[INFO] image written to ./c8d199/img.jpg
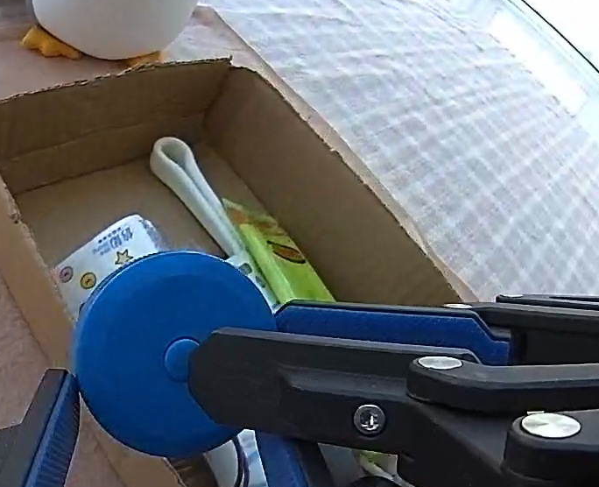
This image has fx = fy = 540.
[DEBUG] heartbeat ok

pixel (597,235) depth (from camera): 0.614 metres.
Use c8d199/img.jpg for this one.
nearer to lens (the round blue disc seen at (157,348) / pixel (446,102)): The round blue disc seen at (157,348).
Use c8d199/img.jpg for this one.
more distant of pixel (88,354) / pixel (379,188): Pixel (379,188).
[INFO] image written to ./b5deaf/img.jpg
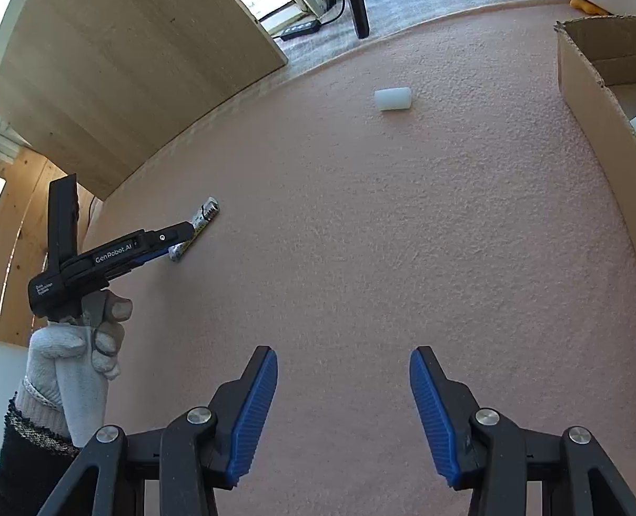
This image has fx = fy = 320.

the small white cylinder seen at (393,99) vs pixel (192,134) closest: The small white cylinder seen at (393,99).
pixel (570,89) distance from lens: 0.145 metres.
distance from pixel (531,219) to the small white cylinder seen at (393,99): 0.149 metres.
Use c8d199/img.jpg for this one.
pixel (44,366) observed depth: 0.212 metres.
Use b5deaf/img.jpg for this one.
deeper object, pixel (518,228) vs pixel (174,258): Pixel (174,258).
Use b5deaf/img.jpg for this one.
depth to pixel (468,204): 0.190 metres.
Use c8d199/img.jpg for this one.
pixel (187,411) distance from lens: 0.117 metres.
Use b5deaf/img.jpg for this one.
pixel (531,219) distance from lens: 0.164 metres.
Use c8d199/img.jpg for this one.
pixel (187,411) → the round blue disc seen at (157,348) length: 0.016 metres.
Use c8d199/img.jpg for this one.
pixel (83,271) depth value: 0.202 metres.
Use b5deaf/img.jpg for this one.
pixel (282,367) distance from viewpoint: 0.228 metres.
